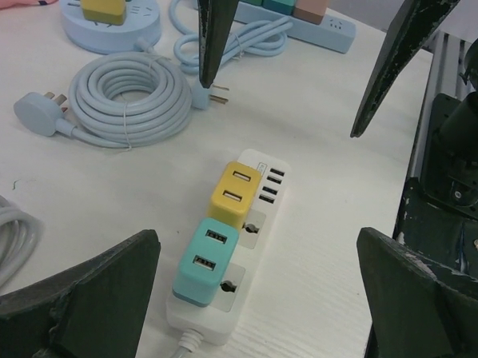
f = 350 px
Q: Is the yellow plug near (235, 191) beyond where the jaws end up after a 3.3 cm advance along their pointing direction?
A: yes
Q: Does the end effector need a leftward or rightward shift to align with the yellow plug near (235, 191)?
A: left
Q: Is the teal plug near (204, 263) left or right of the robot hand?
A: left
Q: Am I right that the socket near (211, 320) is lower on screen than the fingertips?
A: yes
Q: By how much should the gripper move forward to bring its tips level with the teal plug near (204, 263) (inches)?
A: 0.6 in
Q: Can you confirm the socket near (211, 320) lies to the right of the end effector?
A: no
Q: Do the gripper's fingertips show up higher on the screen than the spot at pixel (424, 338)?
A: yes
